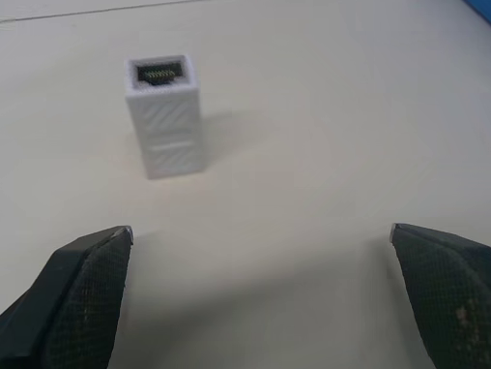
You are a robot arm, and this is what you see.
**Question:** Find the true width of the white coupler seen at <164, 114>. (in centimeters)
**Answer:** The physical width of the white coupler seen at <164, 114> comes out to 1.8 centimeters.

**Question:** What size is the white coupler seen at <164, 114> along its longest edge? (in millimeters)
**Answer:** The longest measurement of the white coupler seen at <164, 114> is around 34 millimeters.

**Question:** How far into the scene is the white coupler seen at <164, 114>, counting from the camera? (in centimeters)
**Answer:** The distance from the camera to the white coupler seen at <164, 114> is 10.0 centimeters.

